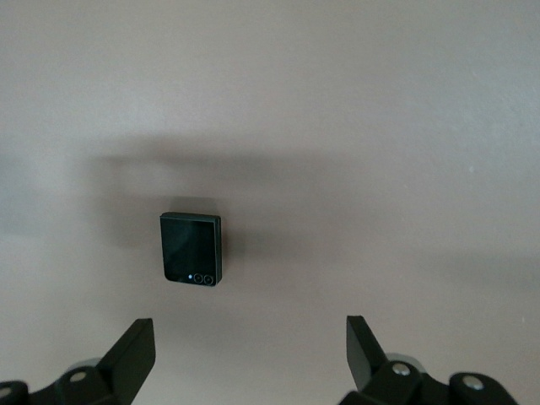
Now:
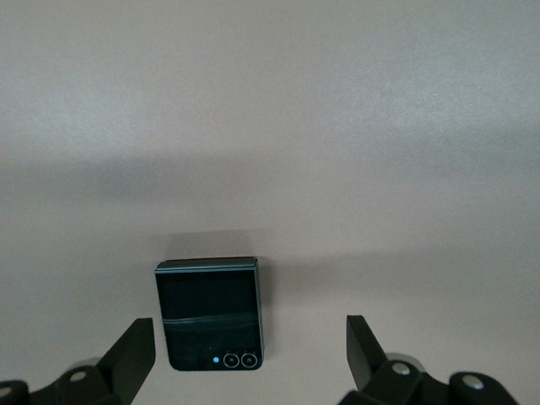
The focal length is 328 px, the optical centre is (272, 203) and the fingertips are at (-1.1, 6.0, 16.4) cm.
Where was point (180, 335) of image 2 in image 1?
[171, 257]
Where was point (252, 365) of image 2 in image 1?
[210, 283]
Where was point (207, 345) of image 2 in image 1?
[187, 266]
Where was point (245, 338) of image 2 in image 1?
[208, 265]
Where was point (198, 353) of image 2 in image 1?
[181, 270]
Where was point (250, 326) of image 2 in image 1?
[210, 258]
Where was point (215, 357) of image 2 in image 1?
[190, 274]
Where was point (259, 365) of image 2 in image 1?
[214, 284]
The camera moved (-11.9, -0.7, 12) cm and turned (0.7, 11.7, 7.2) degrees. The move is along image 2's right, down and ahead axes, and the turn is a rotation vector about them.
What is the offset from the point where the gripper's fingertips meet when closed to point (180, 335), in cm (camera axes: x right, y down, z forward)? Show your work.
In image 1: (171, 257)
Lens distortion: small
Without the rotation = (171, 257) rotated by (-0.7, -11.7, -7.2) degrees = (100, 284)
Shift in x = 100 - 180 = -80 px
Pixels from centre = 100 - 272 = -172 px
Depth = (focal length * move right - pixels from centre * move ahead) / shift = (328 * (-11.9) - (-172) * 12) / (-80) = (-3903.2 - (-2064)) / (-80) = -1839.2 / (-80) = 23.0 cm
Right of the camera = (x - centre x) * depth / focal length = (180 - 272) * 23.0 / 328 = -6.5 cm
Down from the camera = (y - centre y) * depth / focal length = (335 - 203) * 23.0 / 328 = 9.3 cm
Offset = (right, down, depth) - fingertips = (-6.5, 9.3, 23.0) - (-1.1, 6.0, 16.4) = (-5.4, 3.3, 6.6) cm
If I closed now, would that point be between the fingertips? no
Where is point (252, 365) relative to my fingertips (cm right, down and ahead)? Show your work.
In image 1: (210, 283)
Lens distortion: small
Without the rotation = (210, 283) rotated by (-0.7, -11.7, -7.2) degrees = (148, 304)
Shift in x = 148 - 252 = -104 px
Pixels from centre = 148 - 272 = -124 px
Depth = (focal length * move right - pixels from centre * move ahead) / shift = (328 * (-11.9) - (-124) * 12) / (-104) = (-3903.2 - (-1488)) / (-104) = -2415.2 / (-104) = 23.2 cm
Right of the camera = (x - centre x) * depth / focal length = (252 - 272) * 23.2 / 328 = -1.4 cm
Down from the camera = (y - centre y) * depth / focal length = (365 - 203) * 23.2 / 328 = 11.5 cm
Offset = (right, down, depth) - fingertips = (-1.4, 11.5, 23.2) - (-1.1, 6.0, 16.4) = (-0.3, 5.5, 6.8) cm
If I closed now, would that point be between the fingertips? no
